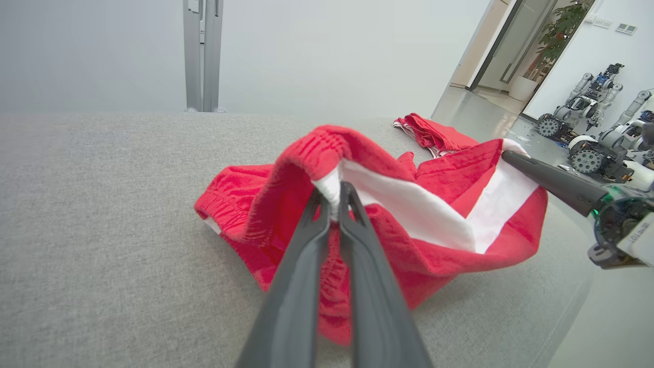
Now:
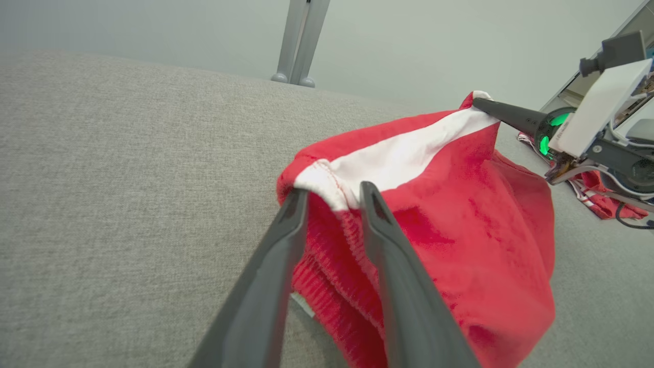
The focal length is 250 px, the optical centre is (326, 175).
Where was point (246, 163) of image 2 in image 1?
[119, 165]
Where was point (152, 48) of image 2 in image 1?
[60, 103]
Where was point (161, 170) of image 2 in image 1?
[46, 177]
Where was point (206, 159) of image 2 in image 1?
[85, 167]
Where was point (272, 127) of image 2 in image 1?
[148, 140]
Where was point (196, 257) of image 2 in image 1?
[68, 224]
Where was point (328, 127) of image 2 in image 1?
[202, 135]
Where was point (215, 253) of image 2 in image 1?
[84, 221]
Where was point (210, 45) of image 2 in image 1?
[117, 93]
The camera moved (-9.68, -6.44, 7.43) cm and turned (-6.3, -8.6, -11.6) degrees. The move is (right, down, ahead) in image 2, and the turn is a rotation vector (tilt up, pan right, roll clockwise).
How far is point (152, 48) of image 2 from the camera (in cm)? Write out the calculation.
In image 1: (60, 103)
Lens distortion: too large to triangulate
Depth by eye ≈ 48.3 cm
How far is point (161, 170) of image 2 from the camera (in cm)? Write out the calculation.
In image 1: (46, 177)
Lens distortion: too large to triangulate
Depth by eye ≈ 15.9 cm
